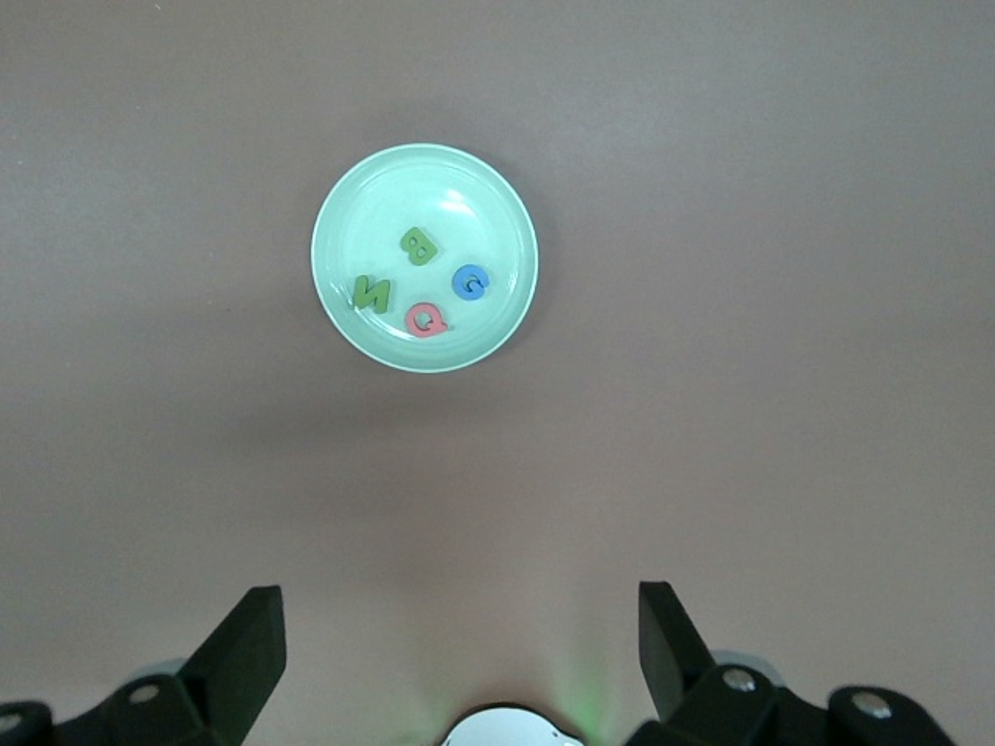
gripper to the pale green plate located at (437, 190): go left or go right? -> Left, as far as I can tell.
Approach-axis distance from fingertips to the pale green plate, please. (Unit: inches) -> 15.2 inches from the fingertips.
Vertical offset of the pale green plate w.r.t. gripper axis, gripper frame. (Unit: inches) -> Around 7.0 inches up, I think.
